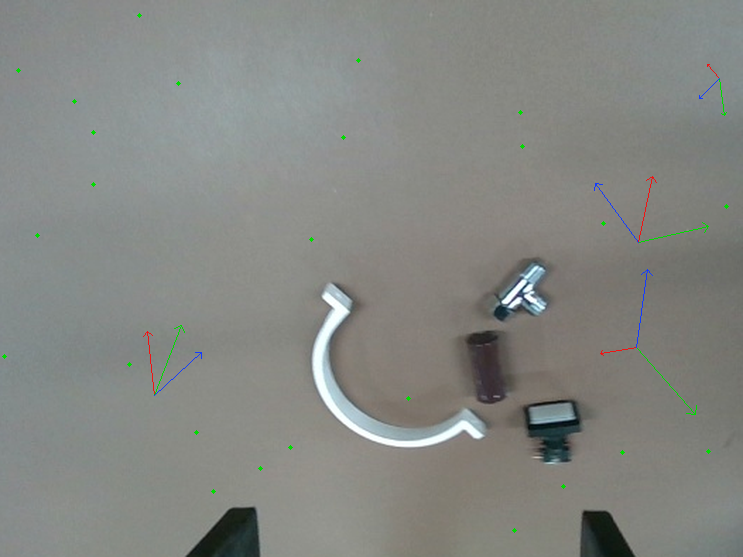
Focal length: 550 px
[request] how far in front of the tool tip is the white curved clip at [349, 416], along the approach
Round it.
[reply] Roughly 36 cm
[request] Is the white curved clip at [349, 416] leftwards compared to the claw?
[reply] Yes
